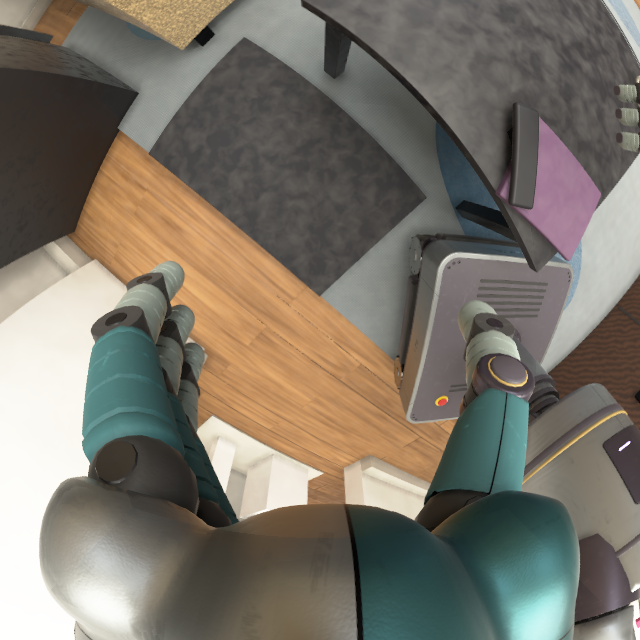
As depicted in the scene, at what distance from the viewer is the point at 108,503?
3.2cm

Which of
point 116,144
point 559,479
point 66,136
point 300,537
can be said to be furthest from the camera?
point 116,144

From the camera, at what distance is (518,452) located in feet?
0.257

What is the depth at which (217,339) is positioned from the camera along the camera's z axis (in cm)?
110.4

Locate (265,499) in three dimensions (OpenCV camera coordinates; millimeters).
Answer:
(-291, 958, 1249)

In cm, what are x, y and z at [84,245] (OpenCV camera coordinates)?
(-102.3, -32.4, 86.9)

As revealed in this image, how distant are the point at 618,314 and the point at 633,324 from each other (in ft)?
0.413

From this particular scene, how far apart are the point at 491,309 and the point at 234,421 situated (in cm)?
143.9

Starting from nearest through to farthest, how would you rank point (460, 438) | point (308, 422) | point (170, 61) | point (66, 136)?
point (460, 438) < point (66, 136) < point (170, 61) < point (308, 422)

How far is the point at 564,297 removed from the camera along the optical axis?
2.169ft

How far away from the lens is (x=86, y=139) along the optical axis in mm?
533

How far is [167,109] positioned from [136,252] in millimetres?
553

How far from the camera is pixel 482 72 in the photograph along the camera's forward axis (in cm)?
28.9

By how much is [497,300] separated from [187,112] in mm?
1101

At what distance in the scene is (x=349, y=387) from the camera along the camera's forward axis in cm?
123.3

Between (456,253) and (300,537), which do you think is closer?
(300,537)

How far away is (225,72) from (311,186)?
19.07 inches

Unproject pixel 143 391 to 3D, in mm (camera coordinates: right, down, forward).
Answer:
(-52, 21, 69)

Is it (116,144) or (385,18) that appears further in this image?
(116,144)

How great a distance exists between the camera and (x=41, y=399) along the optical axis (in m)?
0.463

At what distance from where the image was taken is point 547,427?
371mm

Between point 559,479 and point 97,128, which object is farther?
point 97,128

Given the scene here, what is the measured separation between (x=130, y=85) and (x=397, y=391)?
1.698 meters
